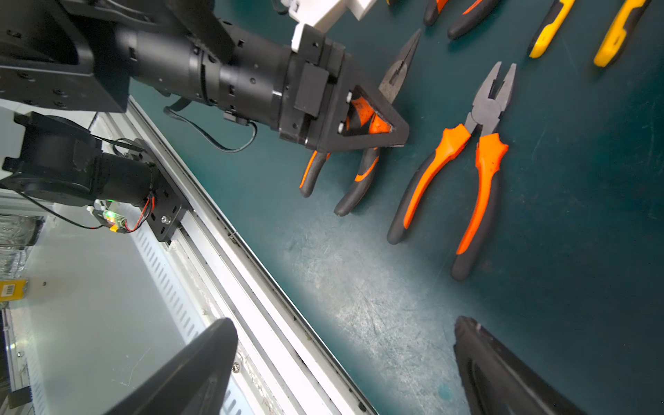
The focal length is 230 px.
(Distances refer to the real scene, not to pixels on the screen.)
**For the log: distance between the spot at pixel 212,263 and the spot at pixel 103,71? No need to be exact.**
9 in

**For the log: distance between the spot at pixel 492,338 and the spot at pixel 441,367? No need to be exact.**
5 in

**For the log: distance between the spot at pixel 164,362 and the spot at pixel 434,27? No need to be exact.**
19 in

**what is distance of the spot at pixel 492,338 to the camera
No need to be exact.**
3 in

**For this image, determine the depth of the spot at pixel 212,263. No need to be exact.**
12 in

